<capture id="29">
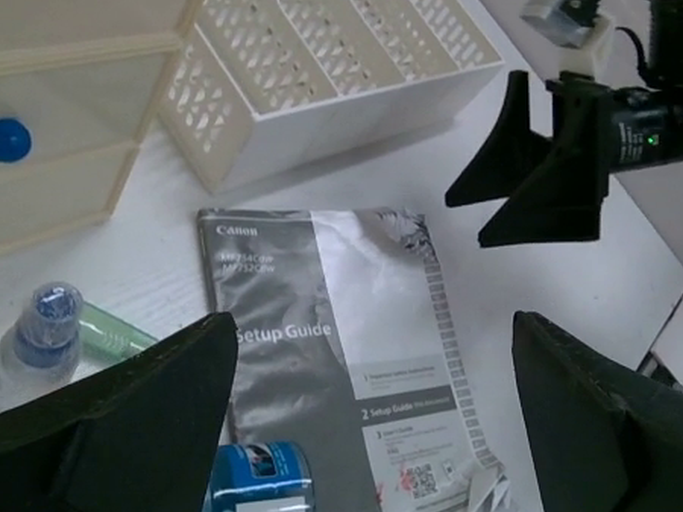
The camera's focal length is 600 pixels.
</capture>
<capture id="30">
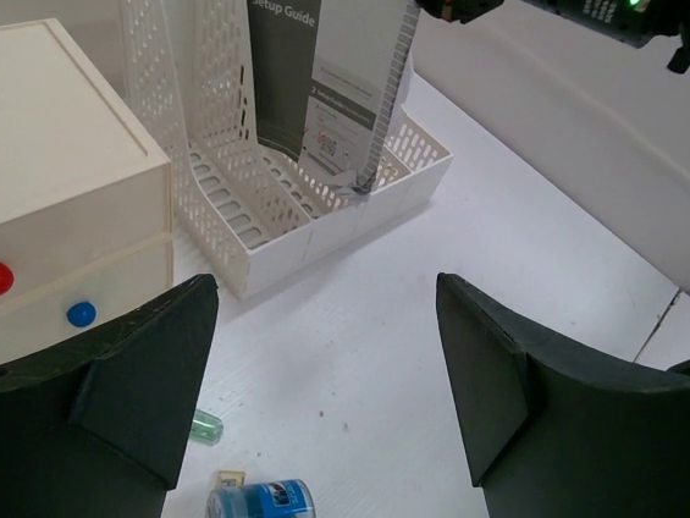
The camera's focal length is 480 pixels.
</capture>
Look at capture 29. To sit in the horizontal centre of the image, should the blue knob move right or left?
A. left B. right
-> B
